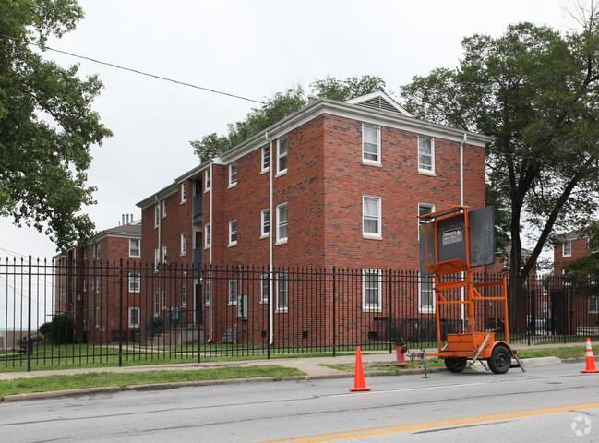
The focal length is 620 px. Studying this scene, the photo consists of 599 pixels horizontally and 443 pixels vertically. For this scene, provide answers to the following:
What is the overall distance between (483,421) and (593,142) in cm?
2320

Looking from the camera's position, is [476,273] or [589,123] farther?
[589,123]

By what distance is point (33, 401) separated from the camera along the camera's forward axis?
436 inches

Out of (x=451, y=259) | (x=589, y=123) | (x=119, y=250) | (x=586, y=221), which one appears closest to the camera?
(x=451, y=259)

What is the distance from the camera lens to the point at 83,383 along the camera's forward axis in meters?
12.2

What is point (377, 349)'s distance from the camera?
798 inches

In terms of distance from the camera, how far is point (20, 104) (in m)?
25.3

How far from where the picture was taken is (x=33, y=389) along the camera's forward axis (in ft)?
38.0

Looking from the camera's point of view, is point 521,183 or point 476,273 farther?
point 521,183

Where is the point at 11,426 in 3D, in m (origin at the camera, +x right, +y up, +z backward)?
(-3.92, -2.79, -8.39)

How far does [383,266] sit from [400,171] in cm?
428

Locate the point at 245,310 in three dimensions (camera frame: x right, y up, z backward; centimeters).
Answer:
(-245, -407, -2819)

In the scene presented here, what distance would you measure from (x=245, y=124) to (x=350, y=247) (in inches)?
1096

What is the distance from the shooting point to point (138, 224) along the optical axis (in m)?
52.9

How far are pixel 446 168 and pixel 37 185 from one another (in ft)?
57.4

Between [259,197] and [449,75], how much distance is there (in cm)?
1444

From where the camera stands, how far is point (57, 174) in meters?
24.5

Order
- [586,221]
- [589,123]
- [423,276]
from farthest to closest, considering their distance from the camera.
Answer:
1. [586,221]
2. [589,123]
3. [423,276]

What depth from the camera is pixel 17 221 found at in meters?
26.0

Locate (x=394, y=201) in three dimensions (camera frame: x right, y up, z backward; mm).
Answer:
(4067, 849, -26375)

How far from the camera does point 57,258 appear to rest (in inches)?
2594

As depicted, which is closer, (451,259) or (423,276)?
(451,259)

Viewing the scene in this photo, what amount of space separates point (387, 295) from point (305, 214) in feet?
15.3
